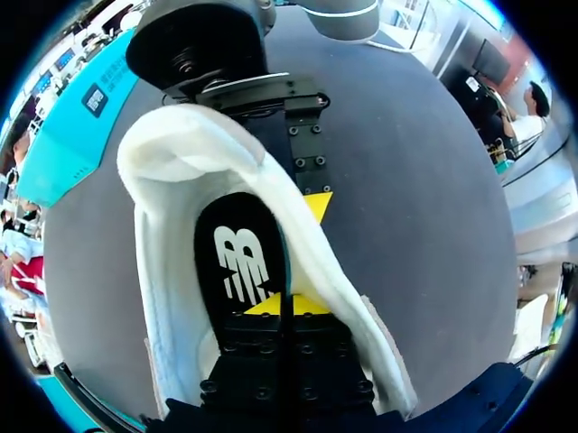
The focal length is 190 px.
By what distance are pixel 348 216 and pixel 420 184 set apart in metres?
0.093

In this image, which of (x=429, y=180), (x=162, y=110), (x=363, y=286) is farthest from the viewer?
(x=429, y=180)

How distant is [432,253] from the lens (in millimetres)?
143

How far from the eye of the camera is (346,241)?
14.8cm

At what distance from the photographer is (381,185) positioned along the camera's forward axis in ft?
0.523

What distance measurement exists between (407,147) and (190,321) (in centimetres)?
24.8

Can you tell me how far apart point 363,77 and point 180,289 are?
0.319m

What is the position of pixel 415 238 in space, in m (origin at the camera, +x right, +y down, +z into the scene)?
(0.118, 0.016, 0.147)

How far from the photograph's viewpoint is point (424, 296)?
5.25 inches

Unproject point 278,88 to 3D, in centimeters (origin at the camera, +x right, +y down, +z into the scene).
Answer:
(-0.5, -7.7, 9.2)

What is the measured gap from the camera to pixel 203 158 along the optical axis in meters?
0.057

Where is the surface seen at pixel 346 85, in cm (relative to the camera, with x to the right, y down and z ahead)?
(7.7, -17.8, 19.5)

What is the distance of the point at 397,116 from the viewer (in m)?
0.182

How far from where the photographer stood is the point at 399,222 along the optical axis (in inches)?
5.93

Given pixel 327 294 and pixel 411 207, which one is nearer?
pixel 327 294

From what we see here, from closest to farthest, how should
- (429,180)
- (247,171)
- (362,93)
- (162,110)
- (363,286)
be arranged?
(162,110) → (247,171) → (363,286) → (429,180) → (362,93)

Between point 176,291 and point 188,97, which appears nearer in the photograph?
point 176,291

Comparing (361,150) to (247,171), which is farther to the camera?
(361,150)

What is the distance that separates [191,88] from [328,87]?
17.3cm

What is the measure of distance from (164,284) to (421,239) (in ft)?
0.647

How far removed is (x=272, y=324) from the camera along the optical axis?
77mm

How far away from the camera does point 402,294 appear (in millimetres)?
135

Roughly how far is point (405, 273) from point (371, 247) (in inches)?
1.67
